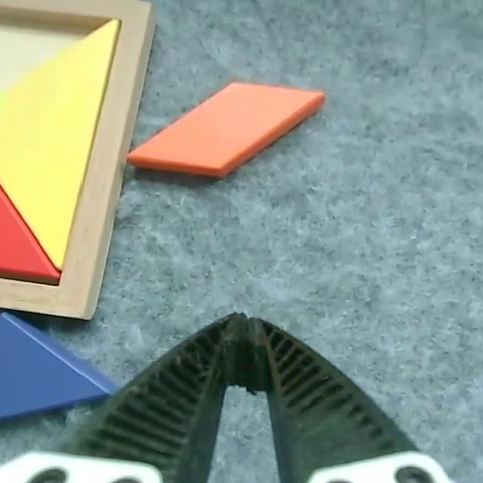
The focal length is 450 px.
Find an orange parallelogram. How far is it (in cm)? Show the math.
Position in the image: (226, 125)
Opposite edges: (206, 99), (248, 159)
Apparent size = √((248 − 206)² + (159 − 99)²) = 73 px
Physical size ≈ 2.7 cm
Depth = focal length × physical size ÷ apparent size = 450 × 2.7 ÷ 73 = 16.6 cm
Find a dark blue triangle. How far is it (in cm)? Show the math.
Position in the image: (14, 375)
Opposite edges: (9, 313), (30, 412)
Apparent size = √((30 − 9)² + (412 − 313)²) = 101 px
Physical size ≈ 3.2 cm
Depth = focal length × physical size ÷ apparent size = 450 × 3.2 ÷ 101 = 14.3 cm
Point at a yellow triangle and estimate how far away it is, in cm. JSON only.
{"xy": [39, 121], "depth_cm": 16.3}
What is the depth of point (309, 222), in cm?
16.5
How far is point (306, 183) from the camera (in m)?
0.168
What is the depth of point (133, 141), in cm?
17.1
